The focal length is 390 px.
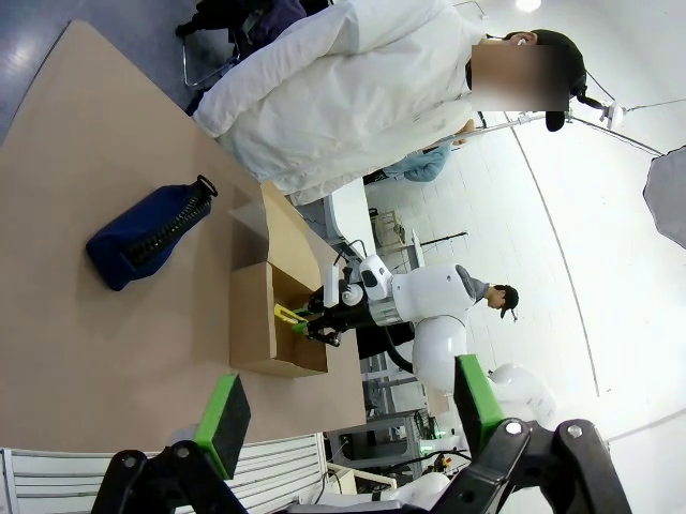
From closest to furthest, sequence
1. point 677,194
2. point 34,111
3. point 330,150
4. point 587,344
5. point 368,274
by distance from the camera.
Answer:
point 34,111
point 368,274
point 330,150
point 677,194
point 587,344

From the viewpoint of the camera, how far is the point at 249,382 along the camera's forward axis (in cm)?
68.0

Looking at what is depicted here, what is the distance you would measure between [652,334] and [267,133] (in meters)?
4.36

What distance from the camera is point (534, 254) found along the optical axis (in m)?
4.14

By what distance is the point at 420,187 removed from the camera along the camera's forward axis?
16.413ft

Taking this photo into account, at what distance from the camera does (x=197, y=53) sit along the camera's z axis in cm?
211.3

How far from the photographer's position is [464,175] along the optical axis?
188.59 inches

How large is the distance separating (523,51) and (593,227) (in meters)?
4.05

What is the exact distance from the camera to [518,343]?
393.6cm

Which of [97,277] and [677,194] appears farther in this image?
[677,194]

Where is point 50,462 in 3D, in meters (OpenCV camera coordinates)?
(-0.408, 0.275, 0.373)

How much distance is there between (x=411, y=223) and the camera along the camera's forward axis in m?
4.91

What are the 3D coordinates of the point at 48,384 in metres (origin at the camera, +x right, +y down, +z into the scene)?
(-0.317, 0.129, 0.313)

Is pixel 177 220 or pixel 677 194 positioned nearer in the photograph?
pixel 177 220

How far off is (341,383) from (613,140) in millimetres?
4829

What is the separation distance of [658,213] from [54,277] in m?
1.89

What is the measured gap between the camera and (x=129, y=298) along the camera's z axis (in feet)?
1.52

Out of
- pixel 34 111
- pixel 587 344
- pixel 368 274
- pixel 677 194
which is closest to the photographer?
pixel 34 111

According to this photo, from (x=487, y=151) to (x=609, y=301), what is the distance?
2.44 metres

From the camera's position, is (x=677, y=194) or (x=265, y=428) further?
(x=677, y=194)

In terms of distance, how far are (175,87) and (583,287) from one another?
4252 mm

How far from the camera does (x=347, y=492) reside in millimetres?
1367

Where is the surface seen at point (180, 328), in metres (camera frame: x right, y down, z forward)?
(-0.252, 0.099, 0.549)
